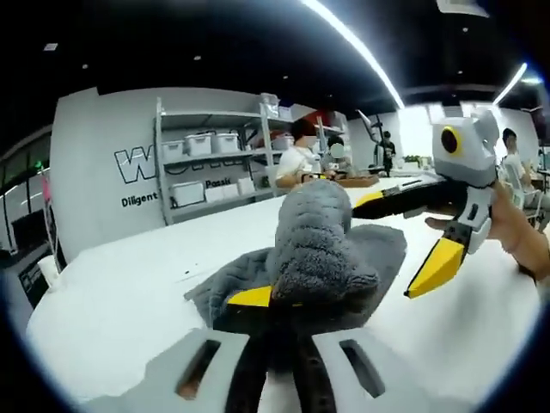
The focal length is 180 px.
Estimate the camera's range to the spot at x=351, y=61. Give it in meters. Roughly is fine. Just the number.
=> 2.4
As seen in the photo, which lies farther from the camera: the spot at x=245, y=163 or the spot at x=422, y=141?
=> spot at x=422, y=141
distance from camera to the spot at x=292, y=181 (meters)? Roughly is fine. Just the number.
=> 1.5
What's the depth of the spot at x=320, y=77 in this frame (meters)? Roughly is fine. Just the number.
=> 3.0
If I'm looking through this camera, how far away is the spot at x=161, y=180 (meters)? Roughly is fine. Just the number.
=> 1.6
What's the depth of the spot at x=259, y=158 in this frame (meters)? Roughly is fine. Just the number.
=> 3.2
